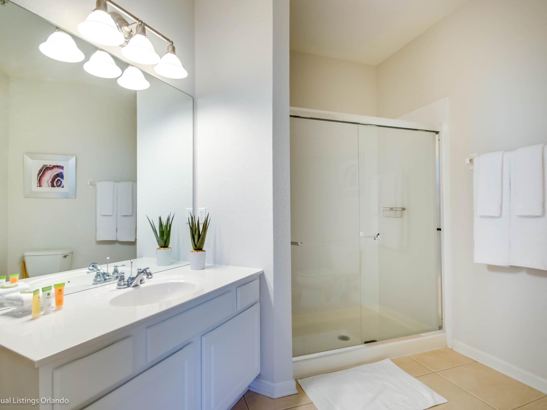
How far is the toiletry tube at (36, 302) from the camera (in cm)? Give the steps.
Edge pixels: (36, 289), (36, 318)
Actual span ≈ 9.9 cm
Span in the image = 318 − 289 = 29 px
Focal length ≈ 270 px
Distance from the camera = focal length × actual span ÷ span in the image = 270 × 9.9 ÷ 29 = 92.2 cm
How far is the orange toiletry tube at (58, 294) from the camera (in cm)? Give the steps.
Edge pixels: (58, 283), (61, 309)
Actual span ≈ 9.7 cm
Span in the image = √((61 − 58)² + (309 − 283)²) = 26 px
Distance from the camera = focal length × actual span ÷ span in the image = 270 × 9.7 ÷ 26 = 100.7 cm
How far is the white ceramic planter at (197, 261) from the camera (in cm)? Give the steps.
Edge pixels: (197, 251), (197, 270)
Actual span ≈ 11.5 cm
Span in the image = 270 − 251 = 19 px
Distance from the camera = focal length × actual span ÷ span in the image = 270 × 11.5 ÷ 19 = 163.4 cm
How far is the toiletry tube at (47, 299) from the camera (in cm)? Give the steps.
Edge pixels: (46, 286), (46, 314)
Actual span ≈ 9.8 cm
Span in the image = 314 − 286 = 28 px
Distance from the camera = focal length × actual span ÷ span in the image = 270 × 9.8 ÷ 28 = 94.5 cm
